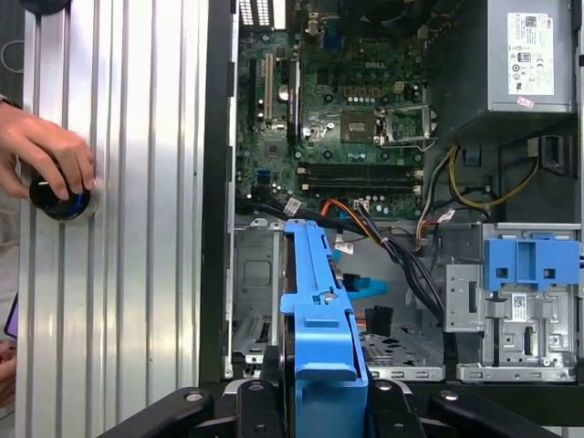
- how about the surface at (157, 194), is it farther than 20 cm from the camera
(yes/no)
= Yes.
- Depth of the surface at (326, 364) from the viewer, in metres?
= 0.108
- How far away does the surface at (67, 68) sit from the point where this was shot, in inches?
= 19.4
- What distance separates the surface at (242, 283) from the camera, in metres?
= 0.477
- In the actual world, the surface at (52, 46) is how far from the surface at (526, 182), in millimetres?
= 631
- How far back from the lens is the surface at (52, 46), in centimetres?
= 49.2
